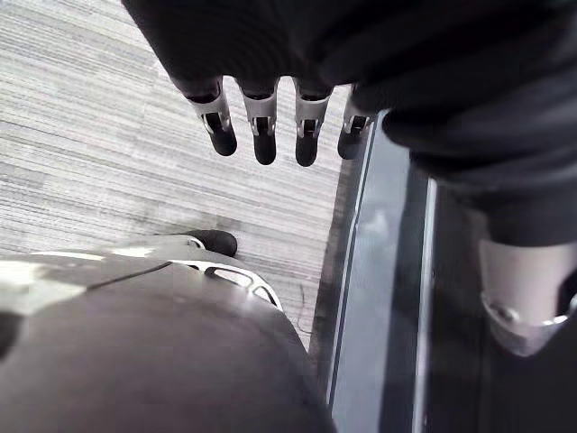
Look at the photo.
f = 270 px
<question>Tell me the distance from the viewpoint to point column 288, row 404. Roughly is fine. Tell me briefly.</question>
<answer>Maybe 99 millimetres.</answer>
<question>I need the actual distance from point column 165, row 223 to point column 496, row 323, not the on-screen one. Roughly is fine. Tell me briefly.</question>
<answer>Approximately 569 millimetres.</answer>
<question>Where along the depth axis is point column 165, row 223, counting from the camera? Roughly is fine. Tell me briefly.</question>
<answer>Roughly 551 millimetres.</answer>
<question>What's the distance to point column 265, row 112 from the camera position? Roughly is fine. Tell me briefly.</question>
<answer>140 millimetres or so.</answer>
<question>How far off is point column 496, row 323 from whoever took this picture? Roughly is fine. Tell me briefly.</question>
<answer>Estimated at 89 millimetres.</answer>
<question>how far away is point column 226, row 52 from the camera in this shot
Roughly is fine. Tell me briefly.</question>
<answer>75 millimetres from the camera.</answer>
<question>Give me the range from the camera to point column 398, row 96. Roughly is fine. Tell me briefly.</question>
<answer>62 millimetres from the camera.</answer>
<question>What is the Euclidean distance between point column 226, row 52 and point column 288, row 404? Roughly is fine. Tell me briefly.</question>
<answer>116 millimetres or so.</answer>
